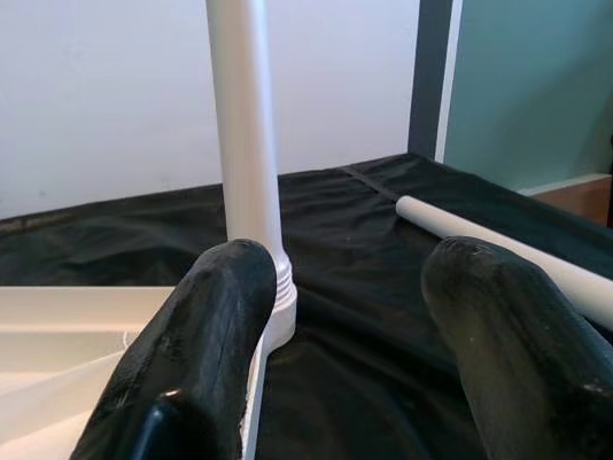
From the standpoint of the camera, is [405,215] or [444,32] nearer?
[405,215]

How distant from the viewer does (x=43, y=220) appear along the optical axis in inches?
22.13

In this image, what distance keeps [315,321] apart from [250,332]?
29.4 cm

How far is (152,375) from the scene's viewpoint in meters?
0.060

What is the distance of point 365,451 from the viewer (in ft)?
0.854

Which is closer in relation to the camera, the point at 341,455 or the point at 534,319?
the point at 534,319

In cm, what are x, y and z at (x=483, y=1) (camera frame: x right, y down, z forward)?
(33.0, -42.5, 86.5)

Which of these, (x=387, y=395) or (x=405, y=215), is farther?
(x=405, y=215)

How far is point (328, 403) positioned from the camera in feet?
0.968

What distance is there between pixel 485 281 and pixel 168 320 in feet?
0.162

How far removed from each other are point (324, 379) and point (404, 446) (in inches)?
2.84

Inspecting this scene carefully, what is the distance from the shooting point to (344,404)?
0.294 m

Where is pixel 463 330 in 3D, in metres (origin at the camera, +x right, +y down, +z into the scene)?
(0.028, 0.018, 0.082)

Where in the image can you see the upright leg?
[246, 109]

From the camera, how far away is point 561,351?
6.0 cm

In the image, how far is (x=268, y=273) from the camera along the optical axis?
9.6cm

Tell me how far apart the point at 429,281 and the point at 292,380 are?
240mm

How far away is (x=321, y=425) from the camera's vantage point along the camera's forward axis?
27.9 centimetres
